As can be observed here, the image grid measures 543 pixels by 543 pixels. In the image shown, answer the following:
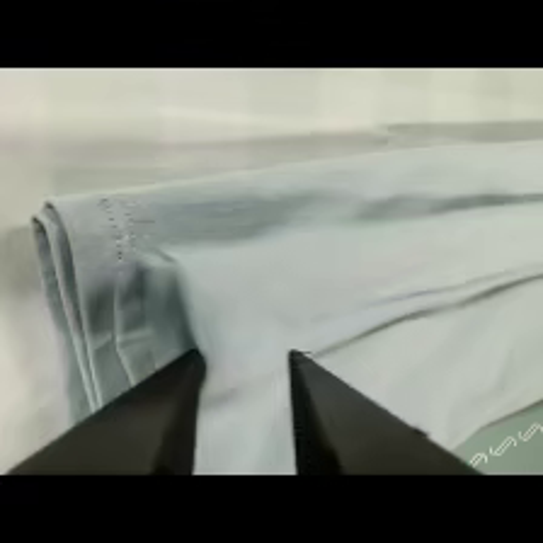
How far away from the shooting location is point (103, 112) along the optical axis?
0.619 feet

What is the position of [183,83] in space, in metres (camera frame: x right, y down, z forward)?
(-0.025, -0.070, 0.206)

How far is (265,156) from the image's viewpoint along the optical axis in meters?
0.230

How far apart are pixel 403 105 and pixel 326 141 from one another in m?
0.055

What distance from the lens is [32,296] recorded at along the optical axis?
18.0 cm

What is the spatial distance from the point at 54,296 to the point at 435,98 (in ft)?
0.690

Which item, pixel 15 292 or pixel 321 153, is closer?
pixel 15 292

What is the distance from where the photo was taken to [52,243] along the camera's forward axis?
0.594 ft

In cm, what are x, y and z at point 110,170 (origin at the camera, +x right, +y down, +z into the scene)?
(-4.7, -3.6, 19.2)

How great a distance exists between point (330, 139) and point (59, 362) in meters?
0.144

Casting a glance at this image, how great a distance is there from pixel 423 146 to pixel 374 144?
0.120 feet

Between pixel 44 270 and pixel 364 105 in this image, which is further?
pixel 364 105

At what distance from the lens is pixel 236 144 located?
0.221m

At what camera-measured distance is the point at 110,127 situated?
0.191m

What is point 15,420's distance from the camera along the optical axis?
17.9cm

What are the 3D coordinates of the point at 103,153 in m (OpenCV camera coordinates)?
(-0.049, -0.041, 0.190)

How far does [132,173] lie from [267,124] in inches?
2.45

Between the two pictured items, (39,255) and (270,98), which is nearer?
(39,255)

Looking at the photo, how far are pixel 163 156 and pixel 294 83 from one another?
6.8cm

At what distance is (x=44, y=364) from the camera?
0.184 meters

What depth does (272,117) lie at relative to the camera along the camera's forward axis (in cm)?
23.0
